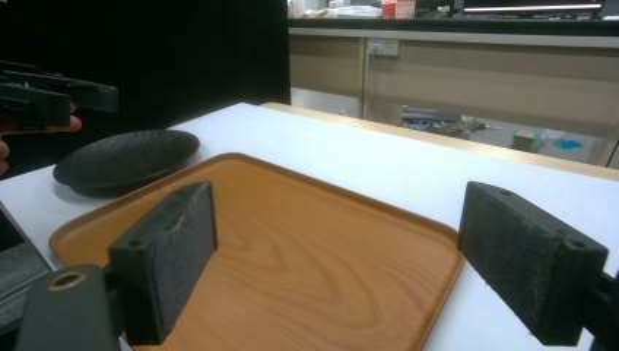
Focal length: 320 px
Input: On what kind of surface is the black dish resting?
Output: The black dish is resting on a white tabletop.
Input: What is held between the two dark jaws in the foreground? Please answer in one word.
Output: Nothing
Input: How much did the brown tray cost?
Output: The price of the brown tray cannot be determined from the photo.
Input: At what distance from the camera does the plate seen at [126, 155] appear? [inches] Format: JSON
Output: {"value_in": 20.9}
